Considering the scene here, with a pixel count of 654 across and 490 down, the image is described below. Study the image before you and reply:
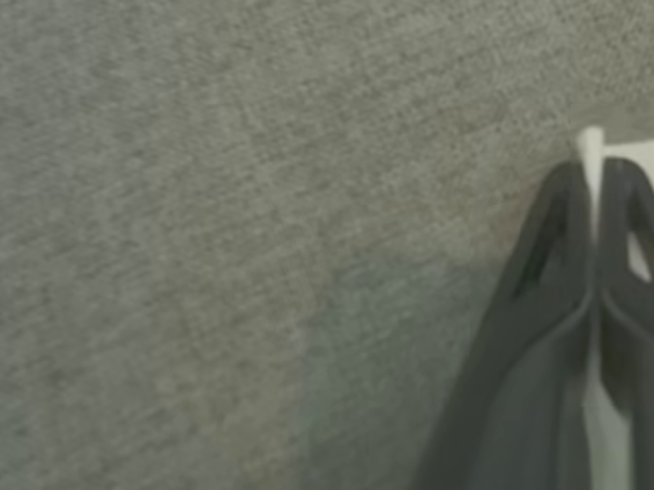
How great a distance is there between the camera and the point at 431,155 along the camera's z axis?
0.10m

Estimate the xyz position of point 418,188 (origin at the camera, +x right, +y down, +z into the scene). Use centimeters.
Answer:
(1.1, -0.7, 9.9)

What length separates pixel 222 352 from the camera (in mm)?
102

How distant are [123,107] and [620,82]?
0.07 metres

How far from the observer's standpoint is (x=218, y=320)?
0.10 meters

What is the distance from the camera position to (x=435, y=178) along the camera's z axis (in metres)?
0.10

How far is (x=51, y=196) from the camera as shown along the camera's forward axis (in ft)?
0.37

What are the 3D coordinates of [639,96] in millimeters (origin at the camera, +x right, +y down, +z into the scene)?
(40, -19, 93)

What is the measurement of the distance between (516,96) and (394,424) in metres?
0.04

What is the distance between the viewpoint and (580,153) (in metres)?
0.09

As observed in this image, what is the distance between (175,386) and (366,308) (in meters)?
0.02

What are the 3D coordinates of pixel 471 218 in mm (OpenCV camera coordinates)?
(18, -3, 96)

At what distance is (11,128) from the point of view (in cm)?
11.6

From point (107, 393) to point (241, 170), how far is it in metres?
0.03

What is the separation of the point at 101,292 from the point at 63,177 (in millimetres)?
16

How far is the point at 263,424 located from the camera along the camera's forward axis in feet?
0.33

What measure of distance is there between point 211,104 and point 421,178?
3.0 centimetres

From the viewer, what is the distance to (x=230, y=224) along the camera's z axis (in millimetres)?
104
